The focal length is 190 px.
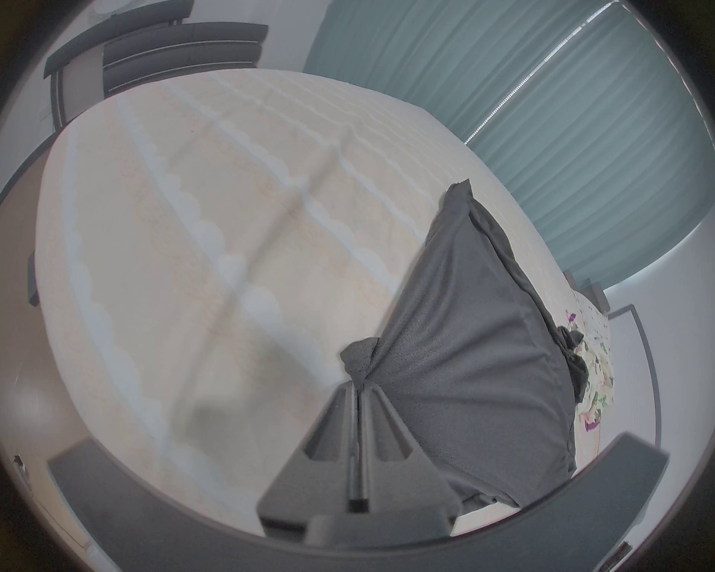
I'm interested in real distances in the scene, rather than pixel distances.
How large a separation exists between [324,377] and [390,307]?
6.2cm

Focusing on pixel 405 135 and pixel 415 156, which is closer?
pixel 415 156

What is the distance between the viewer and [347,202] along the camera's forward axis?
0.154 meters

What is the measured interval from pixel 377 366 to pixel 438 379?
4.7 centimetres

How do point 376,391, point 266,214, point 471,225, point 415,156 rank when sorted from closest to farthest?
point 376,391, point 266,214, point 471,225, point 415,156

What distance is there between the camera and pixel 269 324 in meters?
0.090

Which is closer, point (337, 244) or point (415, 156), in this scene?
point (337, 244)

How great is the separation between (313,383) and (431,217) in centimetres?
20.6

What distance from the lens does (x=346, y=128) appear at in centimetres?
22.0

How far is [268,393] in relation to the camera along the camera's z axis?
0.076m

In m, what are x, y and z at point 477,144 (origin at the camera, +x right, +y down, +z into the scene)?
(0.841, -0.991, 1.023)

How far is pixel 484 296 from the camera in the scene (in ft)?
0.581

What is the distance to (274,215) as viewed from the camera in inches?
4.55

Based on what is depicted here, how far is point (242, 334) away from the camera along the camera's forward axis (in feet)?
0.268

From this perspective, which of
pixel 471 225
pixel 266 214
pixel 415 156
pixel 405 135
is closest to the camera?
pixel 266 214

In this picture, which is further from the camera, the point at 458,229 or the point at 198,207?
the point at 458,229

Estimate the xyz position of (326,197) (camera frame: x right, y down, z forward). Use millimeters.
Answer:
(-25, -70, 145)

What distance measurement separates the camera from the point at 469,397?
116 mm

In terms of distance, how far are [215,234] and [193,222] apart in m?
0.018

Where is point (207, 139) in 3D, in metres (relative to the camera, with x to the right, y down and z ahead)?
(-0.128, -0.125, 0.113)

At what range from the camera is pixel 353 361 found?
0.313 ft

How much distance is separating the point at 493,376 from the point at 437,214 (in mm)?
186

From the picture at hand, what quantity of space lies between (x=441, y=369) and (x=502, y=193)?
0.865 metres
